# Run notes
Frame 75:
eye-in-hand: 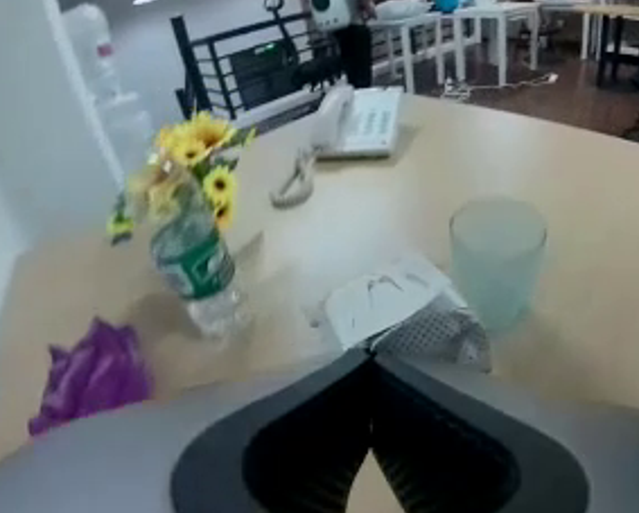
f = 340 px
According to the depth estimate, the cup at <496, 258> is 23.8 cm from the camera.
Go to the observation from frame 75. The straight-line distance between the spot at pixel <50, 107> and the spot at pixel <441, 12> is 345.9 cm.
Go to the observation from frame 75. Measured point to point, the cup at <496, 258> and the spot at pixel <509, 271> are 1.8 cm apart.
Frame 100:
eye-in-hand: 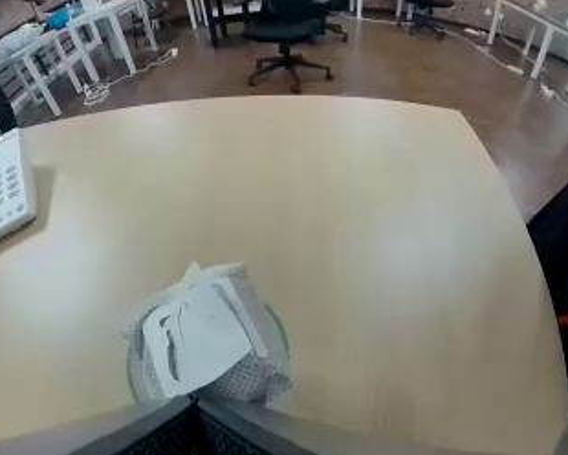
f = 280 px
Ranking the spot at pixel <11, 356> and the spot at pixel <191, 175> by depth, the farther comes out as the spot at pixel <191, 175>.
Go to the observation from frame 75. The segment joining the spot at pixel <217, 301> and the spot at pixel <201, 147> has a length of 17.2 cm.
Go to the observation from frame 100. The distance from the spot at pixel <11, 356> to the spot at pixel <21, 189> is 23.9 cm.
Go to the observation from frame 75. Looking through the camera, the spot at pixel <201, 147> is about 36.7 cm away.
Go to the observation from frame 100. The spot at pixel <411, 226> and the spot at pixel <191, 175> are 26.0 cm apart.
